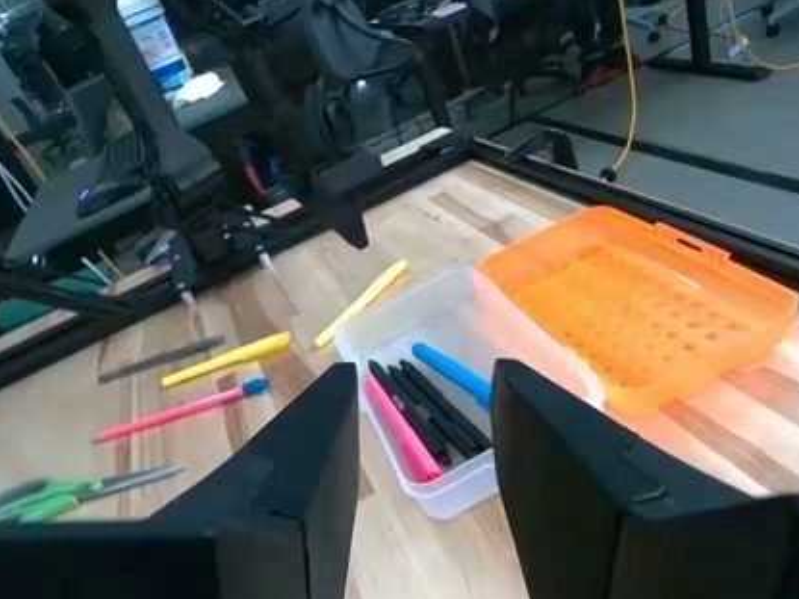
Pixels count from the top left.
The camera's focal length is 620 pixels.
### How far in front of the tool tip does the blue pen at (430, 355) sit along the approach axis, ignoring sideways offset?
33.3 cm.

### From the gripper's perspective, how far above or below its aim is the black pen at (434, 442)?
19.2 cm down.

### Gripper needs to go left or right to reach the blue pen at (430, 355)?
Right.

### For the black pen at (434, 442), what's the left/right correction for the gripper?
3.6 cm right.

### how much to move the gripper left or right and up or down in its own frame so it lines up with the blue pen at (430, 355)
4.1 cm right and 17.1 cm down.

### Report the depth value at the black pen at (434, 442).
41.2 cm.

